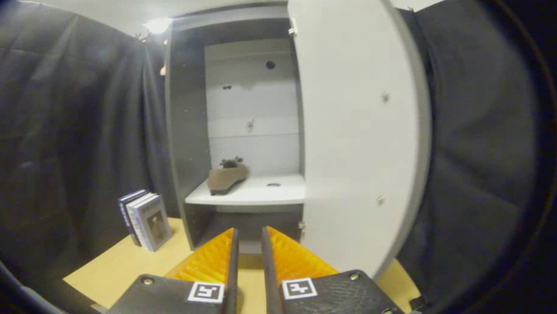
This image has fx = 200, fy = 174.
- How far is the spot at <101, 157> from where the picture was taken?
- 62.3 centimetres
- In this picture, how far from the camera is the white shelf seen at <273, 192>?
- 57.6 centimetres
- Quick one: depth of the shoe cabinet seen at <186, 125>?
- 52.8 centimetres
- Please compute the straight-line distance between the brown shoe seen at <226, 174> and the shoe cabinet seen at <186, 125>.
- 20.5 centimetres
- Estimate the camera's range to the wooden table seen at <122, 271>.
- 42.9 centimetres
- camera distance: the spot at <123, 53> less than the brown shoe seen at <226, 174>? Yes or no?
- no
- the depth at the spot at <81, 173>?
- 51.3 centimetres
